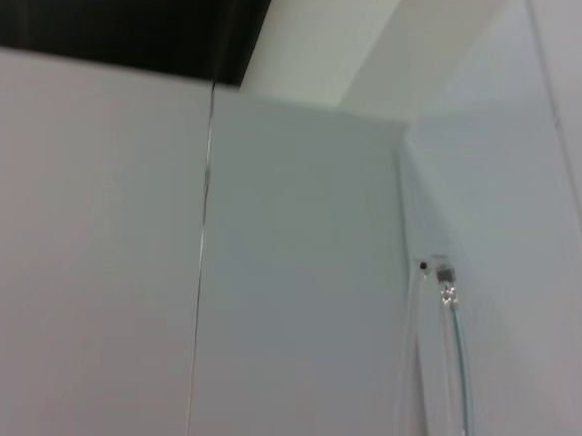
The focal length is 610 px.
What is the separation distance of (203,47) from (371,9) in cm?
337.1

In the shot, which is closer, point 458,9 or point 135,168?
point 135,168

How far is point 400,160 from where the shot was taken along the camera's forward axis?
114.0 centimetres

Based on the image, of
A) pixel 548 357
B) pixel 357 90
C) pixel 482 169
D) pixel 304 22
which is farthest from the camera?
pixel 304 22

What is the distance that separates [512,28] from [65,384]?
776 millimetres

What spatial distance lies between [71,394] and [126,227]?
255mm

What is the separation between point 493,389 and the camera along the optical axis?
2.602 feet

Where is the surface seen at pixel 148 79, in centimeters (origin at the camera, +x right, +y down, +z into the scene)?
(-25.1, -24.4, 108.0)

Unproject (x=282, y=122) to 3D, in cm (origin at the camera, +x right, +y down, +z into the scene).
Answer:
(-1.5, -17.6, 111.5)

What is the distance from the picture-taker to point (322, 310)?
973mm

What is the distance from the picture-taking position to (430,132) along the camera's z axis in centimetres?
102.9

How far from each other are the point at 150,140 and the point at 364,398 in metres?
0.544

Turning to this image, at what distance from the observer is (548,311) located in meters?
0.702

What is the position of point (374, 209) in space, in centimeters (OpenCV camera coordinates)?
(14.9, -1.5, 108.3)

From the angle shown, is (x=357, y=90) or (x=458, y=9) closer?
(x=458, y=9)

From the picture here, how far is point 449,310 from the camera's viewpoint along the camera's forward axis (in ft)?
2.969

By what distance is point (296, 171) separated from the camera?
1.076 meters

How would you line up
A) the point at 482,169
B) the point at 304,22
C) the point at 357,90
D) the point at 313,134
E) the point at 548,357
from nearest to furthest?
the point at 548,357 → the point at 482,169 → the point at 313,134 → the point at 357,90 → the point at 304,22

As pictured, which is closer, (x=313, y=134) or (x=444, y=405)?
(x=444, y=405)

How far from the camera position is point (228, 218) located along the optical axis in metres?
1.002

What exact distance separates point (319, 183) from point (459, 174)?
0.844ft

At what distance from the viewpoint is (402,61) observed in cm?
167.3

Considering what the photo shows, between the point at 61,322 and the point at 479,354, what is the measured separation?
1.903 ft
